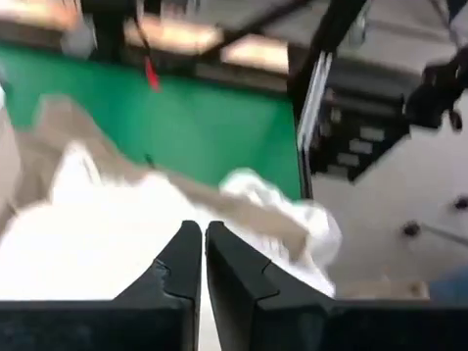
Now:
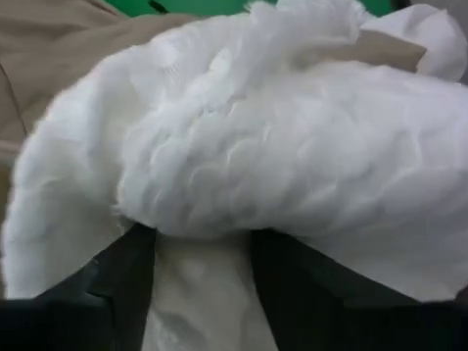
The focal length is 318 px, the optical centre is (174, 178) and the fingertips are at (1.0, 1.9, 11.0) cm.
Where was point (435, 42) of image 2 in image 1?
[317, 230]
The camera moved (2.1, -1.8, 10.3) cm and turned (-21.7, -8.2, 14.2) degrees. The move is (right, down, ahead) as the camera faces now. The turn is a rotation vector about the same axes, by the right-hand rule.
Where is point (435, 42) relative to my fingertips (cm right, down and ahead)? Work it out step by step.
Match in image 1: (317, 230)
Lens distortion: small
Without the rotation = (317, 230) rotated by (21.7, 8.2, -14.2) degrees = (376, 60)
Parallax in x = 376 - 435 = -59 px
Pixels from centre = 376 - 174 = 202 px
Depth = (focal length * move right - pixels from centre * move ahead) / parallax = (318 * 2.1 - 202 * 10.3) / (-59) = (667.8 - 2080.6) / (-59) = -1412.8 / (-59) = 23.9 cm
Right of the camera ≈ 19.9 cm
Down from the camera ≈ -10.3 cm
From the fingertips = (right, down, depth) - fingertips = (19.9, -10.3, 23.9) - (1.0, 1.9, 11.0) = (18.9, -12.2, 12.9) cm
Between the fingers? no
